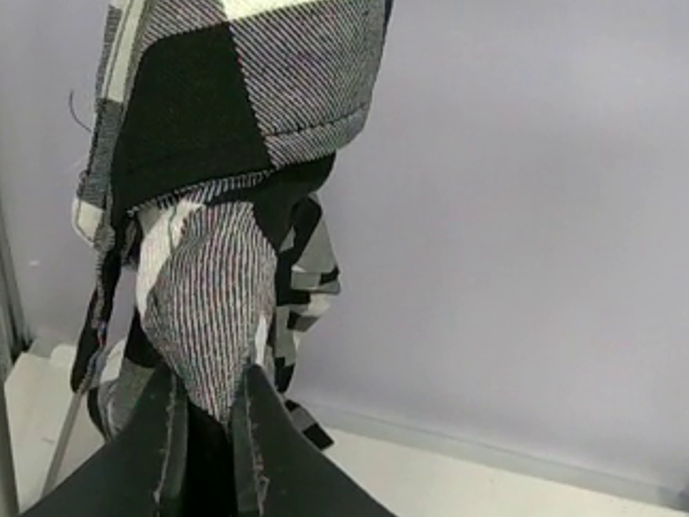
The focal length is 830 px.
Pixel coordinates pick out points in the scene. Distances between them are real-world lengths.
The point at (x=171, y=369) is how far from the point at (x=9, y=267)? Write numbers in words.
Sixty centimetres
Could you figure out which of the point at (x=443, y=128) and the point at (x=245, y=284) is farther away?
The point at (x=443, y=128)
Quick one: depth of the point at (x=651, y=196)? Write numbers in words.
Fifty-four centimetres
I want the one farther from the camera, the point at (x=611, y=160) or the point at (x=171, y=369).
The point at (x=611, y=160)
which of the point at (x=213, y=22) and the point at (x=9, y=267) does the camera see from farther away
The point at (x=9, y=267)
